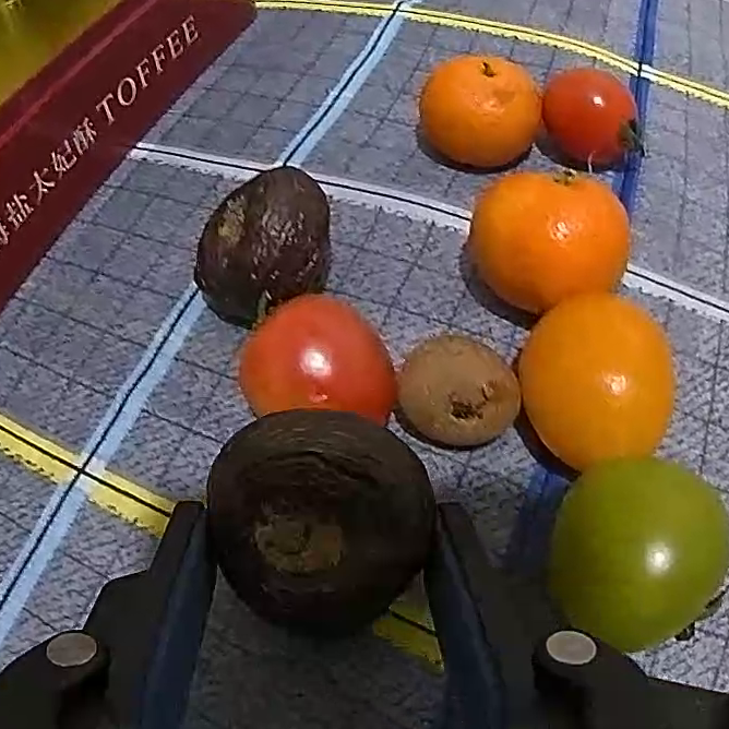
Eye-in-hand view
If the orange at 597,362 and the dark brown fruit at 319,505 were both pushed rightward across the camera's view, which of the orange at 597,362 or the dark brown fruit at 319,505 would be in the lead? the orange
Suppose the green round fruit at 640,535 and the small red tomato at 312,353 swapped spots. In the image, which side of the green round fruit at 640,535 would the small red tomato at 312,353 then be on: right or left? right
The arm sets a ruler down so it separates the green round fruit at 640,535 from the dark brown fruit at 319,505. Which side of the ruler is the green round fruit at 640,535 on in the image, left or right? right
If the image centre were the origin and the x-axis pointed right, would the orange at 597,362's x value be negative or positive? positive
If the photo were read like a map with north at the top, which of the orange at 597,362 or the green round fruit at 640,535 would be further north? the orange
